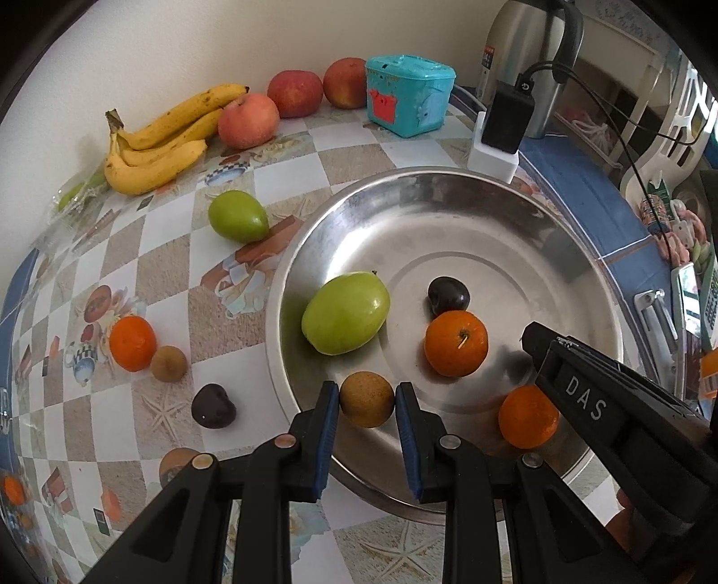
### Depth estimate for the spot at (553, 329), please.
0.170 metres

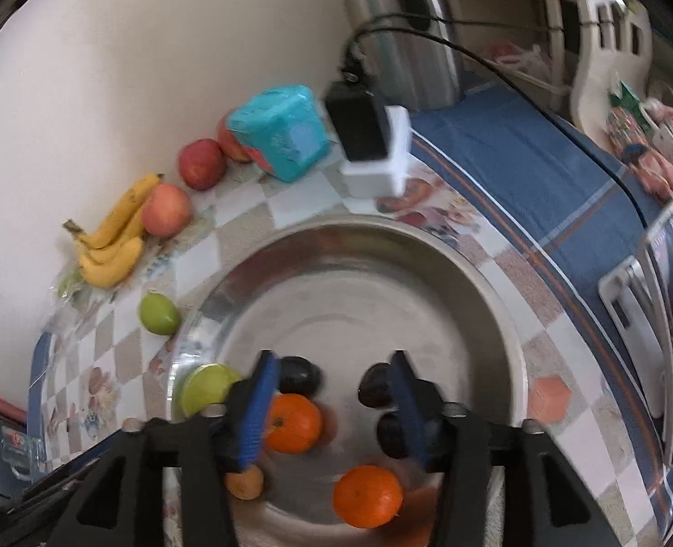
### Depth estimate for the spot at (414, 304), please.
0.177 metres

